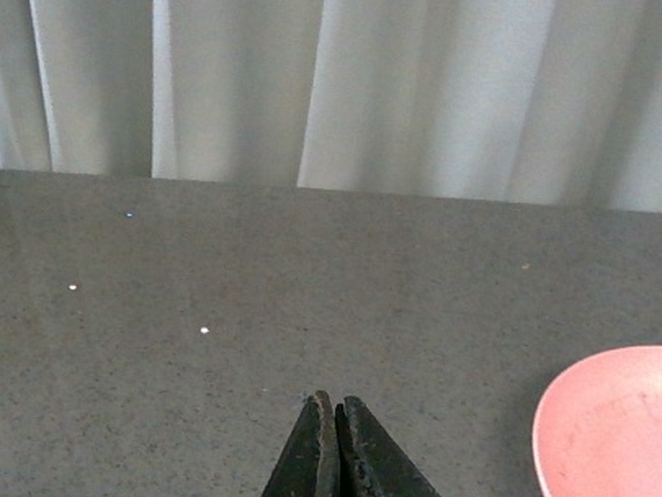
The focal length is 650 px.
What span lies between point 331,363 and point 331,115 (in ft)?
0.908

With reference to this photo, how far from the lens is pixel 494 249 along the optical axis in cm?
59.7

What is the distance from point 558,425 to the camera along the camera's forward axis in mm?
391

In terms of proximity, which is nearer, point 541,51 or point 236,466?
point 236,466

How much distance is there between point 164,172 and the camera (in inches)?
26.78

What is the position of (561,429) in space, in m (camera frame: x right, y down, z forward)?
(0.135, 0.107, 0.391)

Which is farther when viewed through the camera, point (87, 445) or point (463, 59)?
point (463, 59)

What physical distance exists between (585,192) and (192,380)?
456 mm

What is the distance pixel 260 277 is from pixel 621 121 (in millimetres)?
377

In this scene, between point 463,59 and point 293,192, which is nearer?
point 463,59

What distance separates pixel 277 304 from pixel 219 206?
0.596 feet

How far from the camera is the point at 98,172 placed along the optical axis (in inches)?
27.23

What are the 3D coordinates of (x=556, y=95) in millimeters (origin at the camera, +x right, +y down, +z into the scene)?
(201, -137, 613)

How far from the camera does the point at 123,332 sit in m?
0.467

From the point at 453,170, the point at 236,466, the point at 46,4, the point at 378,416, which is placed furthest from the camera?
the point at 453,170

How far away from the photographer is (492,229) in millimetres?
632

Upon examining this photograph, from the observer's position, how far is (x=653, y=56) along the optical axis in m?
0.612

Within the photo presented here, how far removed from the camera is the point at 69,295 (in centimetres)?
50.5

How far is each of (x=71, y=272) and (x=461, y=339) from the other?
321mm

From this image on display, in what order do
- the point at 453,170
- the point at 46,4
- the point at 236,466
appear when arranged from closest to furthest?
the point at 236,466, the point at 46,4, the point at 453,170

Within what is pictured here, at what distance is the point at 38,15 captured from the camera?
578mm

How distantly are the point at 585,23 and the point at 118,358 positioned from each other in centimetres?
47.1

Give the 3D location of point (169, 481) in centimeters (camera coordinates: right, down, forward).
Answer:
(-9.1, 13.1, 35.3)
